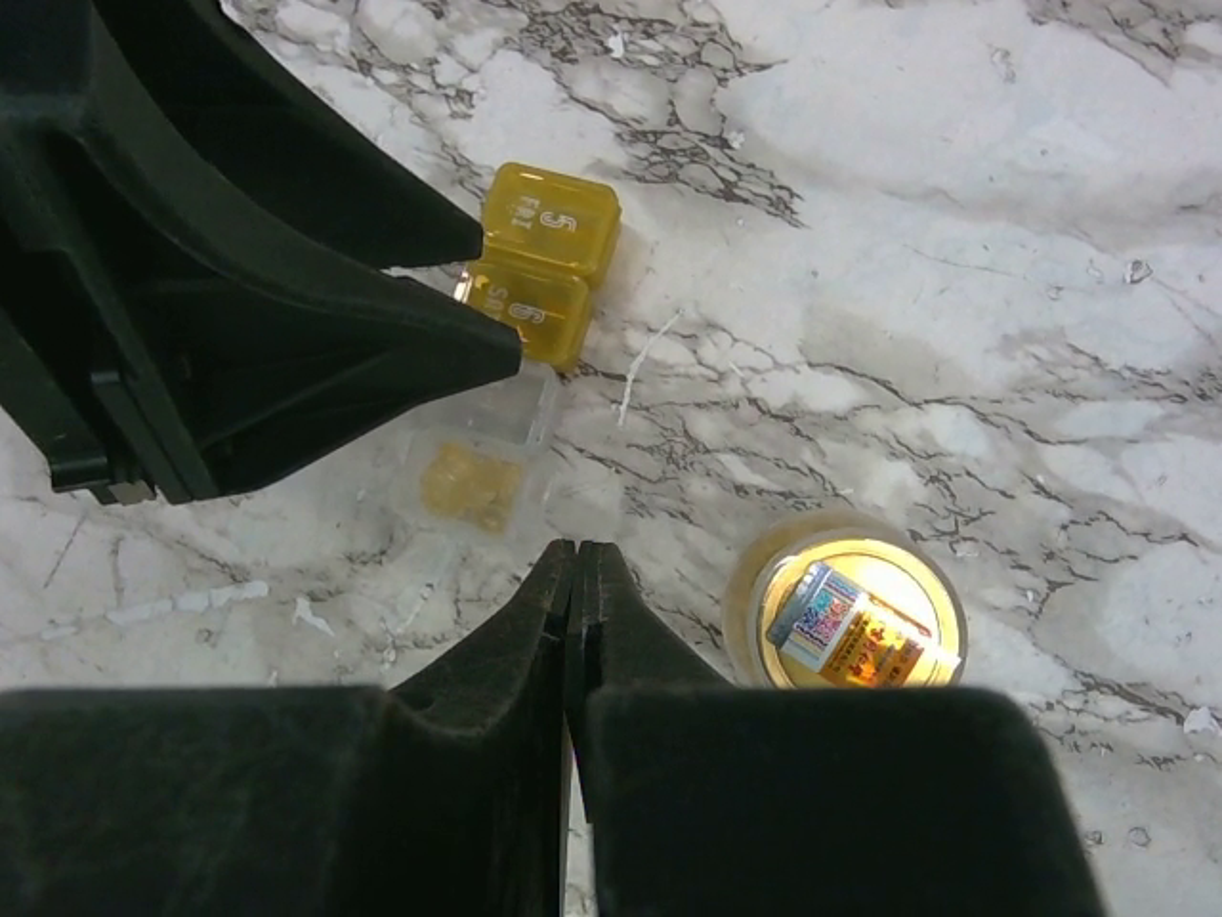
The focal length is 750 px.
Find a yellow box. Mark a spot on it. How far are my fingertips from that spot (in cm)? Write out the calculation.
Where the fingertips would meet: at (580, 554), depth ≈ 14.9 cm
Yellow box: at (554, 220), depth ≈ 22.9 cm
Ahead = object depth - fingertip depth = 22.9 - 14.9 = 8.0 cm
Right of the fingertips ≈ -1.2 cm
Down from the fingertips ≈ -9.2 cm
Total distance = √(ahead² + right² + down²) = √(8.0² + (-1.2)² + (-9.2)²) = 12.3 cm
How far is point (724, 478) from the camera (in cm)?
23.8
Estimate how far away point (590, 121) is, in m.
0.258
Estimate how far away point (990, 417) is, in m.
0.229
